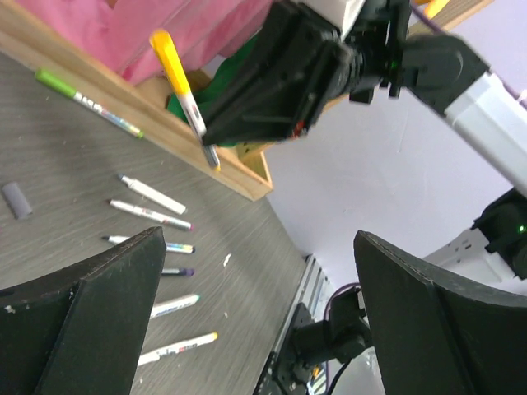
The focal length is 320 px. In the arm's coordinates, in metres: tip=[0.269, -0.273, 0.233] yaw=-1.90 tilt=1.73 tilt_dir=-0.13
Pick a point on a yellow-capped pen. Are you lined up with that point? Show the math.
Yellow-capped pen: at (161, 43)
Going straight down, the gripper lands at: (17, 374)
Error right in the picture ≈ -0.087 m (as if seen from straight overhead; perspective puts the point's pixel right of the landing spot)
Error up in the picture ≈ 0.088 m
Picture right, in the arm's axes = (cos(yaw), sin(yaw)) = (cos(-1.90), sin(-1.90)) = (-0.323, -0.946)
Picture up, in the arm's axes = (-sin(yaw), cos(yaw)) = (0.946, -0.323)
Move = error right * picture right + error up * picture up = -0.087 * (-0.323, -0.946) + 0.088 * (0.946, -0.323) = (0.111, 0.054) m
Target = tip + move = (0.269, -0.273) + (0.111, 0.054) = (0.380, -0.219) m
Distance to move = sqrt(0.111^2 + 0.054^2) = 0.123 m
Lined up (within 0.02 m)? 0.123 >= 0.02, so no
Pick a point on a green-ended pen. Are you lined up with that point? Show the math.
Green-ended pen: at (50, 80)
Going straight down, the gripper lands at: (17, 374)
Error right in the picture ≈ -0.146 m (as if seen from straight overhead; perspective puts the point's pixel right of the landing spot)
Error up in the picture ≈ 0.264 m
Picture right, in the arm's axes = (cos(yaw), sin(yaw)) = (cos(-1.90), sin(-1.90)) = (-0.323, -0.946)
Picture up, in the arm's axes = (-sin(yaw), cos(yaw)) = (0.946, -0.323)
Move = error right * picture right + error up * picture up = -0.146 * (-0.323, -0.946) + 0.264 * (0.946, -0.323) = (0.297, 0.053) m
Target = tip + move = (0.269, -0.273) + (0.297, 0.053) = (0.566, -0.220) m
Distance to move = sqrt(0.297^2 + 0.053^2) = 0.302 m
Lined up (within 0.02 m)? 0.302 >= 0.02, so no
